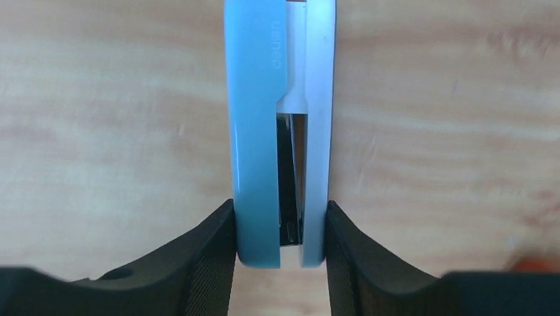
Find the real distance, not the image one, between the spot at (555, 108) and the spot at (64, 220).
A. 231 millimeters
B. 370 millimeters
A
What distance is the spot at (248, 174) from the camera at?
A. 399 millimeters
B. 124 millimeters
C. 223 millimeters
B
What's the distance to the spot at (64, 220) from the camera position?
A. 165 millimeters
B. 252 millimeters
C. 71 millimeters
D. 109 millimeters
A
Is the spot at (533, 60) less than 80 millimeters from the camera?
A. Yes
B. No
B
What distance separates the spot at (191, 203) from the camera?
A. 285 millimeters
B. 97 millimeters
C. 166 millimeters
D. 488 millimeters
C
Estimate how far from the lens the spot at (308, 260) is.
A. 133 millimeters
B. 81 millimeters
A
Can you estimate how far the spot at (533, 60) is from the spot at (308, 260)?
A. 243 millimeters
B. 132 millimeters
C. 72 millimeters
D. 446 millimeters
B
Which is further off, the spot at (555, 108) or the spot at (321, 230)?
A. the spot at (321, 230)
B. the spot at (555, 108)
B
